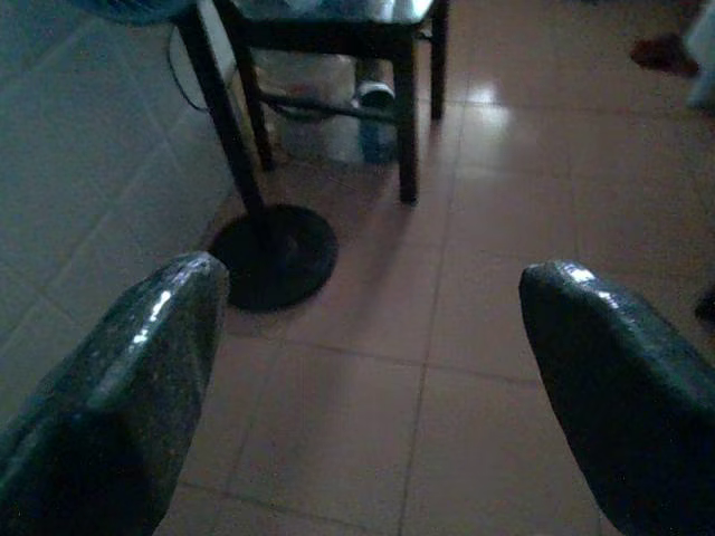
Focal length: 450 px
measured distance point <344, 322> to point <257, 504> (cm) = 34.8
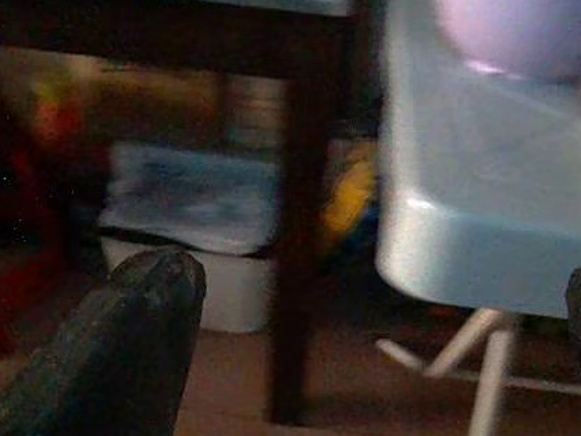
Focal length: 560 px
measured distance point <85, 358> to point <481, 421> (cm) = 74.5
